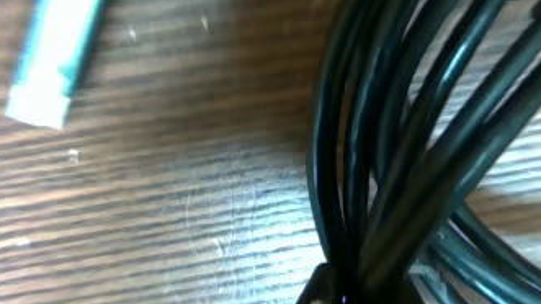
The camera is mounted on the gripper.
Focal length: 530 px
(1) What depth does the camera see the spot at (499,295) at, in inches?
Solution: about 4 inches
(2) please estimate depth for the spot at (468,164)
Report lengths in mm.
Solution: about 83 millimetres
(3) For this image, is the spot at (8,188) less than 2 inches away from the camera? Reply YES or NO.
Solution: NO
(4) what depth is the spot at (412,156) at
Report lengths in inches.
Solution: about 4 inches
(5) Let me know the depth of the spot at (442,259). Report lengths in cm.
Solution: about 10 centimetres
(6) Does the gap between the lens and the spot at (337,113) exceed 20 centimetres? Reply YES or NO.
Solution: NO
